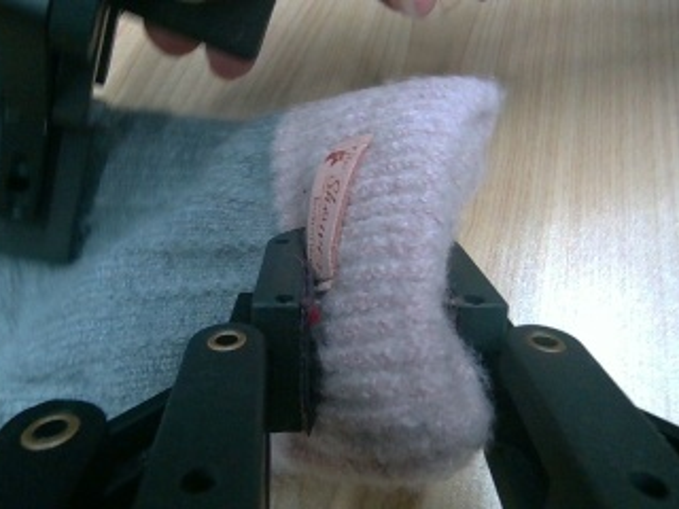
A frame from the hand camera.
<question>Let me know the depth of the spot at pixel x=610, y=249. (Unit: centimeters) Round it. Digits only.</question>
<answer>13</answer>
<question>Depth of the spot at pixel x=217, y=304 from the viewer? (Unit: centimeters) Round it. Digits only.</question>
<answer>11</answer>
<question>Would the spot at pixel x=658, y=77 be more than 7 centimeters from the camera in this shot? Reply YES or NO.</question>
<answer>YES</answer>
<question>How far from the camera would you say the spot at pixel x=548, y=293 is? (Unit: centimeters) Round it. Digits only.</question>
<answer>13</answer>
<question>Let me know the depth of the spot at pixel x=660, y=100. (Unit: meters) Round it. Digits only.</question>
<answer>0.16</answer>
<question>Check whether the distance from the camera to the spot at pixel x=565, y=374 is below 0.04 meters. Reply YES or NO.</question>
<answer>NO</answer>
